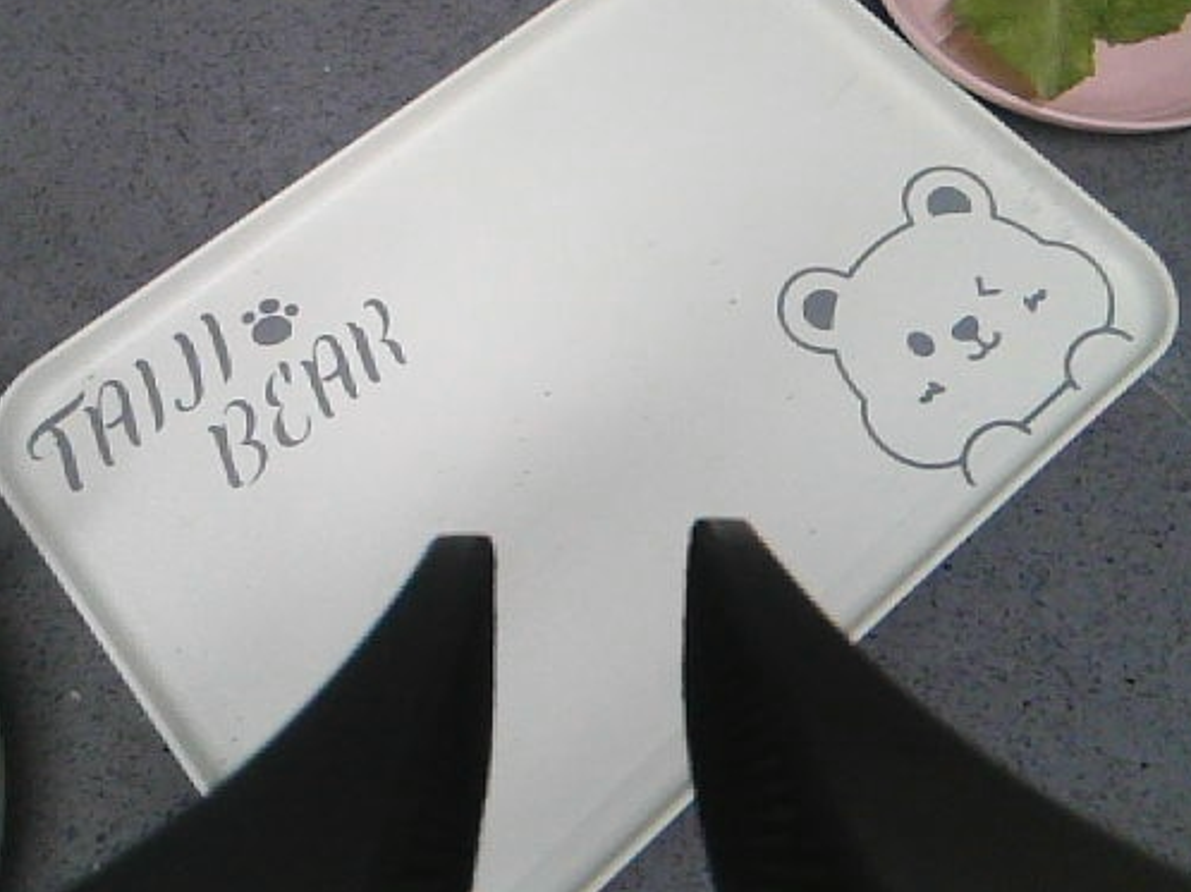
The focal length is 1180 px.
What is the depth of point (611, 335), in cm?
45.1
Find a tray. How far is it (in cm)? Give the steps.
Position in the image: (649, 276)
Edges: (178, 756), (914, 58)
Size in pixels = sqrt((914 - 178)**2 + (756 - 58)**2) = 1014 px
True size ~ 38.0 cm
Distance = focal length * true size / size in pixels = 1180 * 38.0 / 1014 = 44.2 cm
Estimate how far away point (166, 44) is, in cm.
52.0
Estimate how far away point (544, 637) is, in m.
0.405
